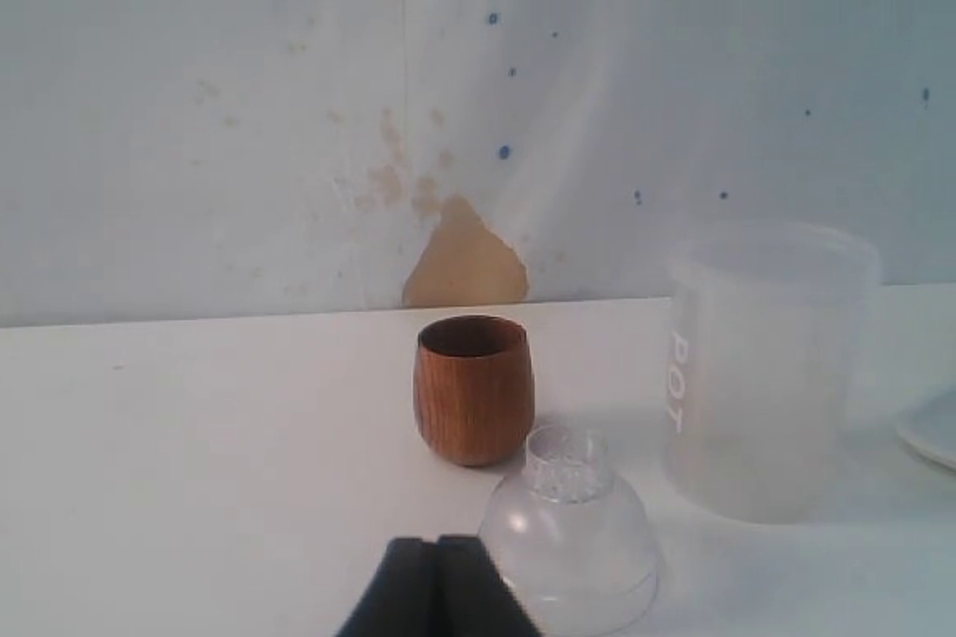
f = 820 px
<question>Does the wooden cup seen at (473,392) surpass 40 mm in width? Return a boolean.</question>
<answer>True</answer>
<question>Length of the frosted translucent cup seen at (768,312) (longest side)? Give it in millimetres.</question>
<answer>About 163 mm</answer>
